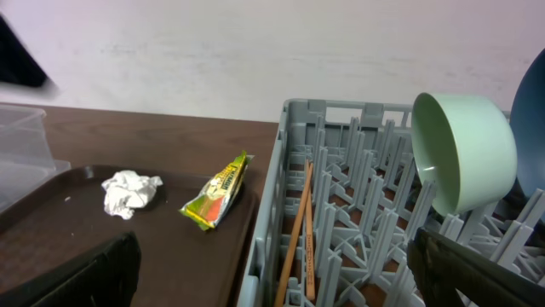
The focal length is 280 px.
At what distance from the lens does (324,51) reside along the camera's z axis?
21.04 inches

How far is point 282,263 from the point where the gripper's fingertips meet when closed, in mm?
207

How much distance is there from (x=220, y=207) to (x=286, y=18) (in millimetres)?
375

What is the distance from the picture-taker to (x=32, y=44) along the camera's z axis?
617 millimetres

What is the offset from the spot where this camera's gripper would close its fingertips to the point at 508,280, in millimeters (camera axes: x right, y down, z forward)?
(53, -7, -35)

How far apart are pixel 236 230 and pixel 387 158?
27.7 cm

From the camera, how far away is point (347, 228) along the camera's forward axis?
1.088 ft

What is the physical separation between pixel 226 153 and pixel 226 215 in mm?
165

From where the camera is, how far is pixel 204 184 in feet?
1.320

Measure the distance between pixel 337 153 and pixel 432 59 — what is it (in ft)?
0.870

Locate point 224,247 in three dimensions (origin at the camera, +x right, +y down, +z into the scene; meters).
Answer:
(-0.051, 0.106, 0.307)

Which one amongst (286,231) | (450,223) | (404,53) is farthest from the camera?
(404,53)

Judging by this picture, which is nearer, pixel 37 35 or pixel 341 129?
pixel 341 129

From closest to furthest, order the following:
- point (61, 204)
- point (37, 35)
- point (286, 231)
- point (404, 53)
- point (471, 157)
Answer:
point (471, 157) → point (286, 231) → point (61, 204) → point (404, 53) → point (37, 35)

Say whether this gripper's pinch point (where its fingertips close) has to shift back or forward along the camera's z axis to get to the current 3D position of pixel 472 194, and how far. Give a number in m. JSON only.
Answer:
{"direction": "forward", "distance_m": 0.115}

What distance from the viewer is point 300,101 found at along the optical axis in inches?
17.73

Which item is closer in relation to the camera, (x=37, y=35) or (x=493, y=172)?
(x=493, y=172)

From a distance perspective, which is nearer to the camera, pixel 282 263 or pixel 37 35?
pixel 282 263

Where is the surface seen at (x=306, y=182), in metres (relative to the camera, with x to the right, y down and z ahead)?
(0.049, 0.040, 0.377)

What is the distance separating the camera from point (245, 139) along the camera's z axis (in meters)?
0.545

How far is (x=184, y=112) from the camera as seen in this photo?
64.2cm

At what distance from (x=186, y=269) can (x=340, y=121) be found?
1.168ft

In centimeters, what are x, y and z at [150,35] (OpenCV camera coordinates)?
(-24.8, -24.2, 56.9)

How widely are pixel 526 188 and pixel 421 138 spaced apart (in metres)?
0.114

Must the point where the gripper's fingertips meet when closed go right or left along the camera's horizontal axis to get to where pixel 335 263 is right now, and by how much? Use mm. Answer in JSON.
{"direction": "right", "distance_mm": 46}

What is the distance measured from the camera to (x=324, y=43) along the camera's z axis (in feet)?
1.734

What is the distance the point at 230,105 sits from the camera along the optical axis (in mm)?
616
